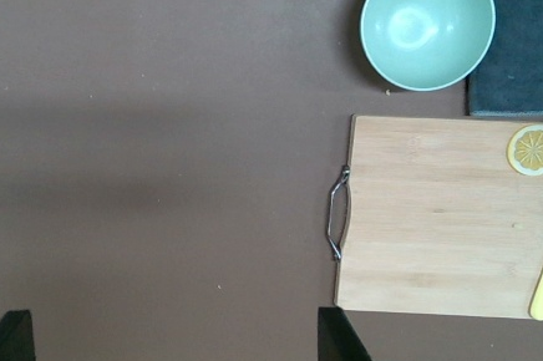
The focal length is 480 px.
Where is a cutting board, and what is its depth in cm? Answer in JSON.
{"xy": [448, 230], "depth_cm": 56.0}
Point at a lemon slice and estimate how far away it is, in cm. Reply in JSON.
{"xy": [534, 147], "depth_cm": 53.7}
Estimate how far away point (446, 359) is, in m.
0.59
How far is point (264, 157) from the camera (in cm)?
56.0
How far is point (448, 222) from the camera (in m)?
0.56
